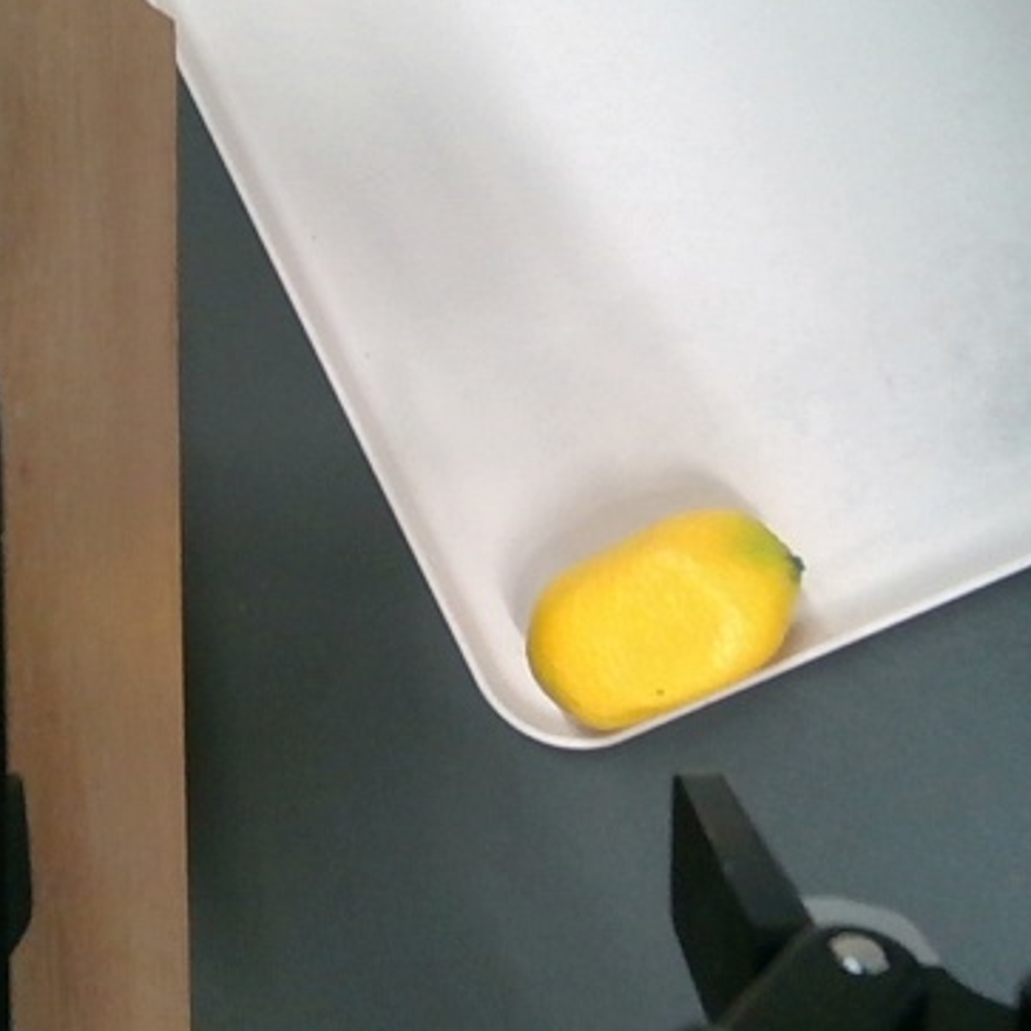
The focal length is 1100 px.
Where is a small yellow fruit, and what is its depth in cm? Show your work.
Location: (668, 614)
Opposite edges: (538, 680), (790, 555)
Apparent size = sqrt((790 - 538)^2 + (680 - 555)^2) = 281 px
Actual size ≈ 8.0 cm
Distance from the camera = focal length * actual size / apparent size = 1100 * 8.0 / 281 = 31.3 cm
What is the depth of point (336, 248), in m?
0.383
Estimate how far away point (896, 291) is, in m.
0.326
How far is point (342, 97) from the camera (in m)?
0.381
